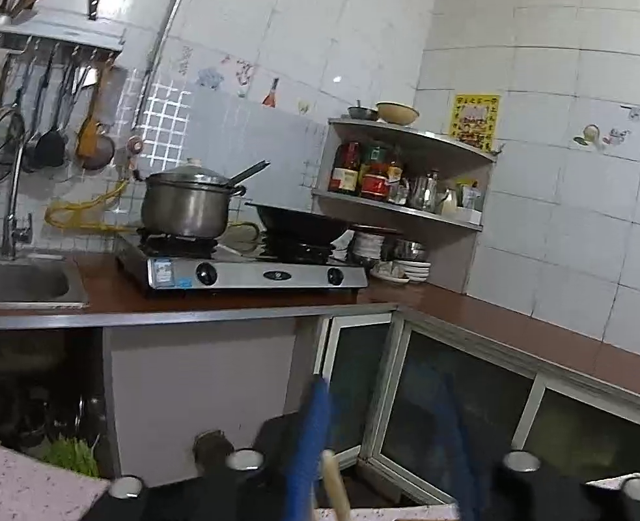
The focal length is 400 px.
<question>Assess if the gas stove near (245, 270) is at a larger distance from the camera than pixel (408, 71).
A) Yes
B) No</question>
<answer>B</answer>
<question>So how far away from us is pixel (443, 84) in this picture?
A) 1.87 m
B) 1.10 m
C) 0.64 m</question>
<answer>A</answer>
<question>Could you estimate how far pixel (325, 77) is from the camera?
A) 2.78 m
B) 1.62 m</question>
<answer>B</answer>
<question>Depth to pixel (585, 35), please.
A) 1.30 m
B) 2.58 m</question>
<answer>A</answer>
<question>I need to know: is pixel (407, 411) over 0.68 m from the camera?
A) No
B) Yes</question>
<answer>B</answer>
